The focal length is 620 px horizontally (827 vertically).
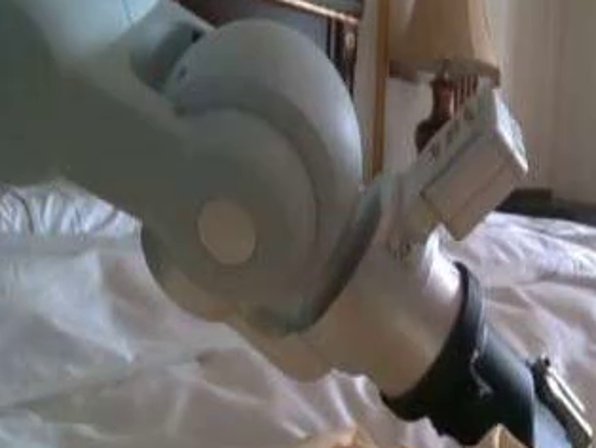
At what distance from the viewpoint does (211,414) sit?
21.82 inches

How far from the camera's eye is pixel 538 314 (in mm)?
794

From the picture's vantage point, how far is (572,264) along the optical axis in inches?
47.07

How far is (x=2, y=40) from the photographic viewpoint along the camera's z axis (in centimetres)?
25.4

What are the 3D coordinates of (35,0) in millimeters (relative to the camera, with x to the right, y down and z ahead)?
(-93, -60, 254)

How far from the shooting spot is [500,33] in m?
3.039

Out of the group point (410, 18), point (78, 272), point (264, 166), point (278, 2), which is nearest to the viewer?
point (264, 166)

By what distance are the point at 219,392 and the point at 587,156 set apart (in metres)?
3.266

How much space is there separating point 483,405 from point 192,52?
7.37 inches

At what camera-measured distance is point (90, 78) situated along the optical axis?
259mm

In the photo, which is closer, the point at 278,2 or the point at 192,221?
the point at 192,221

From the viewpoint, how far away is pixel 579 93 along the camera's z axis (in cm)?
338.4

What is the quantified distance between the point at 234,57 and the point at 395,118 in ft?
7.560

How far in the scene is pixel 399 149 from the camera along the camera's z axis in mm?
2552

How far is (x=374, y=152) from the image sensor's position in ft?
8.120

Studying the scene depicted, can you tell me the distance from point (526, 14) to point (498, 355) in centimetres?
323.1

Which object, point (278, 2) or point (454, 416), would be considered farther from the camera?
point (278, 2)

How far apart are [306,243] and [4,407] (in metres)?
0.426

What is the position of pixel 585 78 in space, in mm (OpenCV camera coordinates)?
(1650, -640, 3356)

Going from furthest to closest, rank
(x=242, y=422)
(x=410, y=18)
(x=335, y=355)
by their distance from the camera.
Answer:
(x=410, y=18) → (x=242, y=422) → (x=335, y=355)

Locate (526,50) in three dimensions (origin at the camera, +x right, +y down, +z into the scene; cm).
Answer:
(123.9, -71.5, 323.4)

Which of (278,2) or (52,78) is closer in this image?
(52,78)

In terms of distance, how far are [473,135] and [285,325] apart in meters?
0.110
